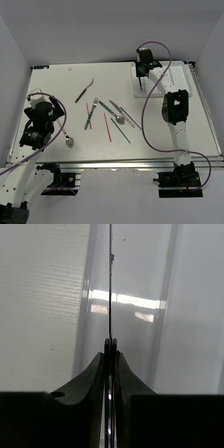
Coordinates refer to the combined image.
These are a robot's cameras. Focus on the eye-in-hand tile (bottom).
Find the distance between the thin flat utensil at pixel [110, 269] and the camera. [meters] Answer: About 0.215 meters.
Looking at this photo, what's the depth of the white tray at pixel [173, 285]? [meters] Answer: About 0.215 meters.
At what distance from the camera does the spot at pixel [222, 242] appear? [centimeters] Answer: About 20.7 centimeters.
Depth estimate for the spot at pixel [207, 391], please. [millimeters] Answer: About 224 millimeters.
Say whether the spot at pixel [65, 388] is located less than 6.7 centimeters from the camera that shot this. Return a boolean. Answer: False
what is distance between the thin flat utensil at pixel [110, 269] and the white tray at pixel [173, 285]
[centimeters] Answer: About 7.0 centimeters.
